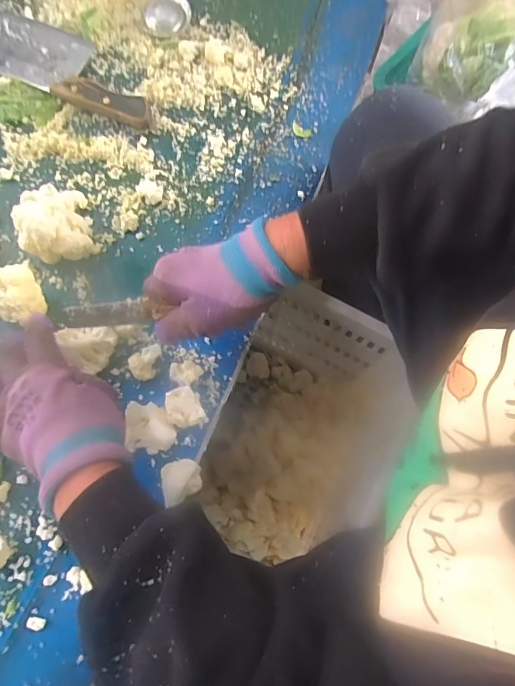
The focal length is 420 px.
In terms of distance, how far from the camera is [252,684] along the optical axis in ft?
0.67

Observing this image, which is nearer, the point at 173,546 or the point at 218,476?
the point at 173,546

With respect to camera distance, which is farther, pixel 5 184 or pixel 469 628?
pixel 5 184

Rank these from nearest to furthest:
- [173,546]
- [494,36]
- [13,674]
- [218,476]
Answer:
[173,546] → [13,674] → [494,36] → [218,476]

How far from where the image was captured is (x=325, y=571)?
36.9cm

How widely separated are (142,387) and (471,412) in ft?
0.90

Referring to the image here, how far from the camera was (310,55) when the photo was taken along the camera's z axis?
48.3cm

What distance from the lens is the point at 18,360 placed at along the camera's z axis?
0.31 meters

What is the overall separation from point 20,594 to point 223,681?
8.38 inches

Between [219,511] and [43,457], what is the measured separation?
1.389ft

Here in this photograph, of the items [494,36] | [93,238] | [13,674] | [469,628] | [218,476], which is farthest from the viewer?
[218,476]

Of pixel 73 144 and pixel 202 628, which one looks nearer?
pixel 202 628

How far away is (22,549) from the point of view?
1.122 feet

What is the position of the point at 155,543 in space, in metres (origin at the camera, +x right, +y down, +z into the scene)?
(-0.058, 0.114, 0.236)

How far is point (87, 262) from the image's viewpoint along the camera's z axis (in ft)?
1.37

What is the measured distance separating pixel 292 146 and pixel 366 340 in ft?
0.82

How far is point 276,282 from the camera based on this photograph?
286mm

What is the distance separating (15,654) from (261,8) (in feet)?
2.17

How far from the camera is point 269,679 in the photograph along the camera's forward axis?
0.668ft

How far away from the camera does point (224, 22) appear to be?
49.8cm

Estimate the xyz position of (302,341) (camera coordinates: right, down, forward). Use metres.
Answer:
(0.071, -0.002, 0.652)

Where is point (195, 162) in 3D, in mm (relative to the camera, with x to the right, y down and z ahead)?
(-66, -192, 451)

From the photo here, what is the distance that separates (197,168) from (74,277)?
6.72 inches
